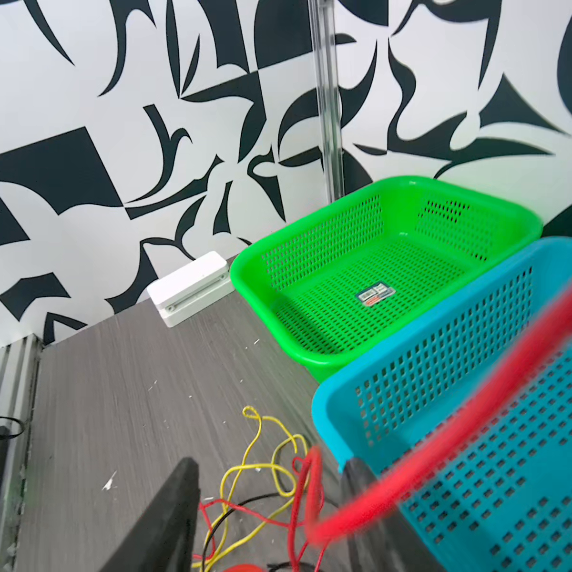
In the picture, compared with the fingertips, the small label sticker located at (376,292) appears higher.
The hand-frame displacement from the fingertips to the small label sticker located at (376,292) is 15 centimeters right, 14 centimeters down and 38 centimeters forward.
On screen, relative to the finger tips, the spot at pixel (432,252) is higher.
